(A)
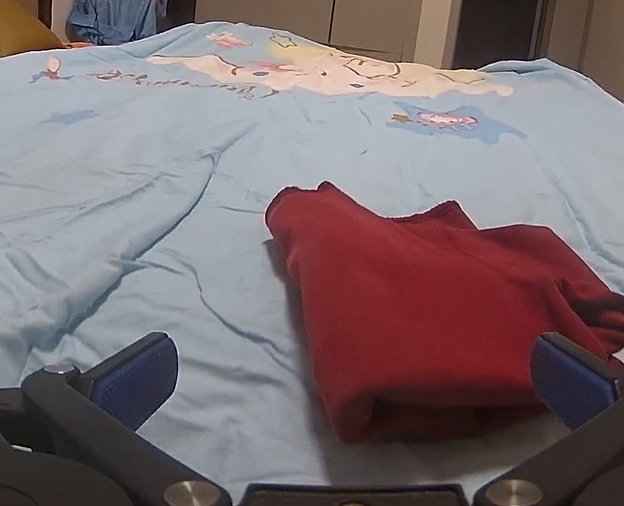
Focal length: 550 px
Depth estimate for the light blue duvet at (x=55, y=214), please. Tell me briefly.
Its depth is about 1.6ft.
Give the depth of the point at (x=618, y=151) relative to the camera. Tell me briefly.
Around 2.9ft.
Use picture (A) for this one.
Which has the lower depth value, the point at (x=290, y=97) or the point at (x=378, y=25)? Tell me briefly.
The closer one is the point at (x=290, y=97).
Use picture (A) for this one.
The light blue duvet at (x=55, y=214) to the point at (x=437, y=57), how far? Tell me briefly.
~9.4ft
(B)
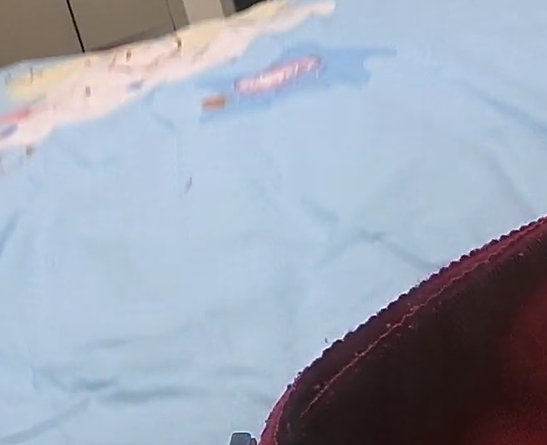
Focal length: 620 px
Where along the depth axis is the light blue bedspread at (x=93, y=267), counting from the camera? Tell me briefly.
The light blue bedspread at (x=93, y=267) sits about 1.5ft away.
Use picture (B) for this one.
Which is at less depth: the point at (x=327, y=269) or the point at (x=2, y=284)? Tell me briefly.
The point at (x=327, y=269), by the look of it.
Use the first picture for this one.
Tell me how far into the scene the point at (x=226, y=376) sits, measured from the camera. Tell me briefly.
Its depth is about 1.1ft.
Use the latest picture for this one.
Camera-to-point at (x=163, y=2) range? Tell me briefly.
Its depth is about 8.9ft.
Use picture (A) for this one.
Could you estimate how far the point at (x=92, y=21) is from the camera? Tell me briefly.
Close to 8.4ft.
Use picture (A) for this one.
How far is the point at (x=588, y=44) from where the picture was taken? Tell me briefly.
8.9ft.
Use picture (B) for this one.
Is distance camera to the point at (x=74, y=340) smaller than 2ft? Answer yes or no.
Yes.
